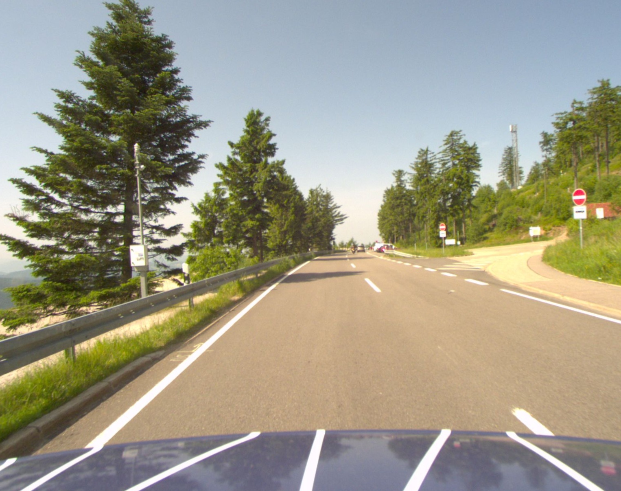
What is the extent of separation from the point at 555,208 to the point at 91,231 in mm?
69048

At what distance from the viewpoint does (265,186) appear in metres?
32.4

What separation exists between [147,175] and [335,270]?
12003 mm

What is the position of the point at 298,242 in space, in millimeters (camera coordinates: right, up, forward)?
(-1965, 491, 61355)

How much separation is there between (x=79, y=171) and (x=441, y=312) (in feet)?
41.6

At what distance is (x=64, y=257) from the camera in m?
12.6

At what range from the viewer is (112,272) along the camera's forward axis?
50.1ft

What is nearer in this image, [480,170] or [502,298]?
[502,298]

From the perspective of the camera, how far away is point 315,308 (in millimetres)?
9419

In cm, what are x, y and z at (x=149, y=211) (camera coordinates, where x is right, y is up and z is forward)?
(-560, 117, 1311)

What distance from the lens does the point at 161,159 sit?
45.6 feet

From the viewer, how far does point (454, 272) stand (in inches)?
688

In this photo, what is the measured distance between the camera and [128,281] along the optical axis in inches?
573

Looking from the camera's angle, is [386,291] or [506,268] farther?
[506,268]

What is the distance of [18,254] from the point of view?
12.5 meters

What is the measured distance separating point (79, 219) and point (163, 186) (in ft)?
11.4

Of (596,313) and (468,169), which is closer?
(596,313)

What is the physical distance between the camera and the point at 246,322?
26.3ft

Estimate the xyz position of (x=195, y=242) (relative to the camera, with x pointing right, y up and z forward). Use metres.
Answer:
(-7.63, 0.22, 24.93)

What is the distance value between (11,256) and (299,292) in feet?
31.1

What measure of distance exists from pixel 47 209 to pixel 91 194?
1.88 meters

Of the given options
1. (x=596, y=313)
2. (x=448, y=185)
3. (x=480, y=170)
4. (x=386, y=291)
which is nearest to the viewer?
(x=596, y=313)

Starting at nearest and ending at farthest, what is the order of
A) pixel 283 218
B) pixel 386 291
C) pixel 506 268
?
1. pixel 386 291
2. pixel 506 268
3. pixel 283 218
